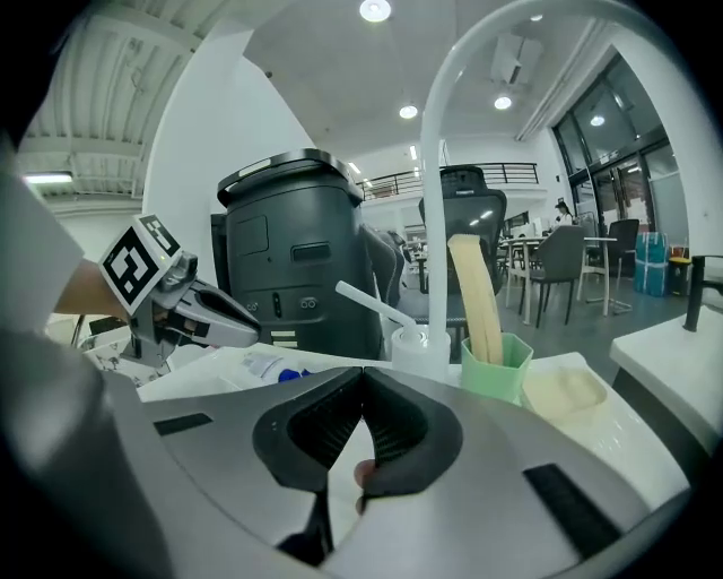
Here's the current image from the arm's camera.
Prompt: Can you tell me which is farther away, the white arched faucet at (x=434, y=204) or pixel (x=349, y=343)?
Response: pixel (x=349, y=343)

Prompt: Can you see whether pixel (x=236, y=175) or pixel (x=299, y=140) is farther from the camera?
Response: pixel (x=299, y=140)

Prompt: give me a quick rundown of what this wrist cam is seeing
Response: A grey gripper with black jaws fills the bottom of the view, over a white surface holding a white bottle with a spout, a light green cup with flat beige sticks in it, and a tube with a blue part. On the left, another gripper with black-and-white marker tags is attached to someone's arm. Behind that is an office-like space with a big dark machine-like unit, chairs, tables and tall windows.

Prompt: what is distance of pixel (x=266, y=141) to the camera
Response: 63.2 inches

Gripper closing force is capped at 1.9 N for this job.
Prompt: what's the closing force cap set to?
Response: The closing force cap is 1.9 N.

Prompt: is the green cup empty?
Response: No, it has flat sticks in it.

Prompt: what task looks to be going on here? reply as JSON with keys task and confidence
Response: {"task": "handling small items on a white surface with two hand-held grippers", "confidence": "medium"}

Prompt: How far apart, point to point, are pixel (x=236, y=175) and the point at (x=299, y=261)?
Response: 14.7 inches

